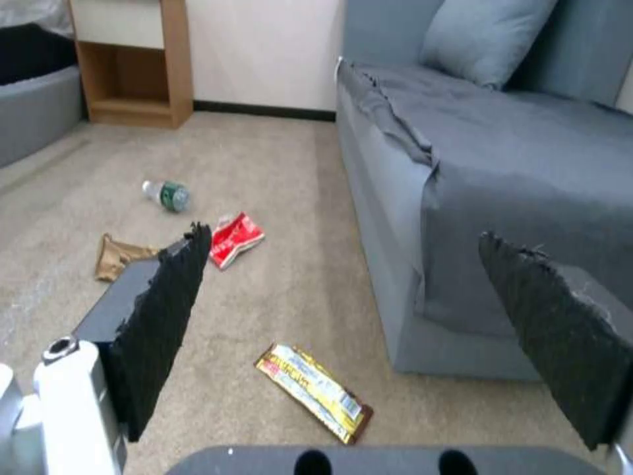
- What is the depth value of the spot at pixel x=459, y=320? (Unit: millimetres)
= 474
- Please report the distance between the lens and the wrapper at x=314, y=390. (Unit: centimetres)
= 55.1
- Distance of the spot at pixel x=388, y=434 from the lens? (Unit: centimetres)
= 51.3
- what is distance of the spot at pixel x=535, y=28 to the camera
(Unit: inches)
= 38.9
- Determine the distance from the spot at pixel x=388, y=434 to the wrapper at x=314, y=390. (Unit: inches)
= 5.2
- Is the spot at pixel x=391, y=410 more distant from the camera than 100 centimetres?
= No
